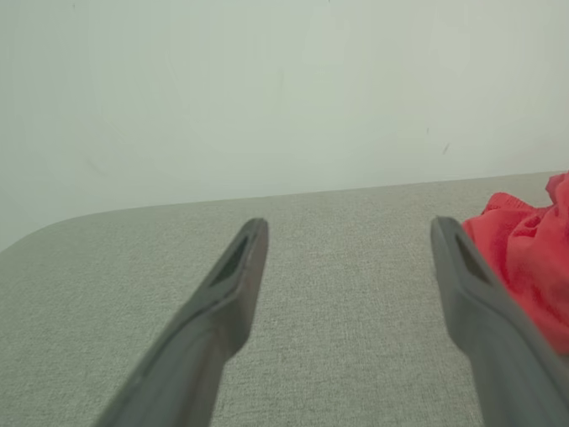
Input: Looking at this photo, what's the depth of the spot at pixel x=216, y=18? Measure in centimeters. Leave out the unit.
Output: 62.7
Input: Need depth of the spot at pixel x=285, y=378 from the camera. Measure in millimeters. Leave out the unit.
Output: 266
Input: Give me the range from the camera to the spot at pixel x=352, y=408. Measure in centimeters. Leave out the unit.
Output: 24.0
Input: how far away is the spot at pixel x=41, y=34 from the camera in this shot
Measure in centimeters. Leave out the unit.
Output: 65.7
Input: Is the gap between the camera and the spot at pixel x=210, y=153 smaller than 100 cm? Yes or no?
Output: Yes.
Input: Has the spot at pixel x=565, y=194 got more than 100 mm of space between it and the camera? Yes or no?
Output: Yes.
